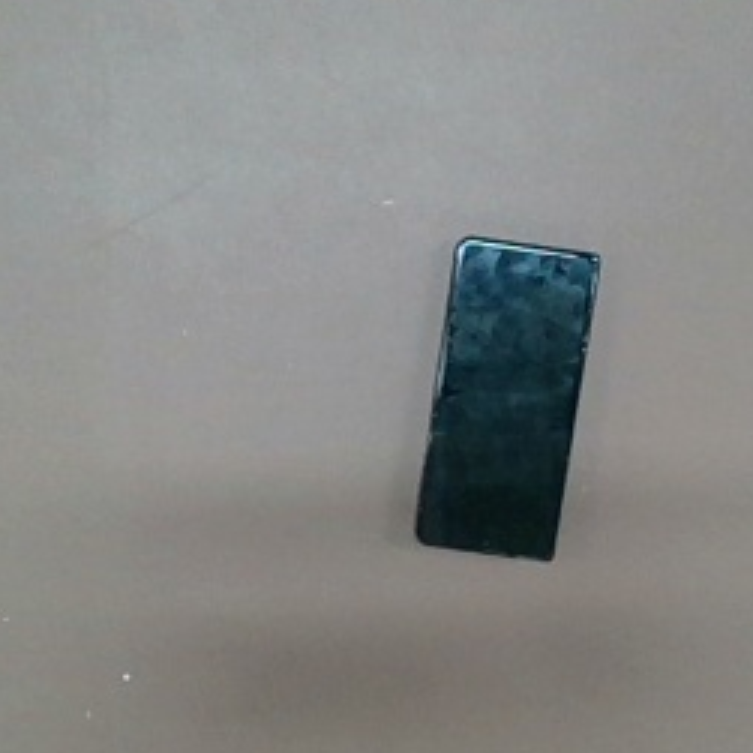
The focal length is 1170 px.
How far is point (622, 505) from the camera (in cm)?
60.0
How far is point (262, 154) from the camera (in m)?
0.572
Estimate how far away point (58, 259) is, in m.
0.577
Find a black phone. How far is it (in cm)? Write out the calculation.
Location: (520, 316)
Edge pixels: (483, 550), (529, 248)
Apparent size = sqrt((529 - 483)^2 + (550 - 248)^2) = 305 px
Physical size: about 15.4 cm
Distance = focal length * physical size / apparent size = 1170 * 15.4 / 305 = 59.1 cm
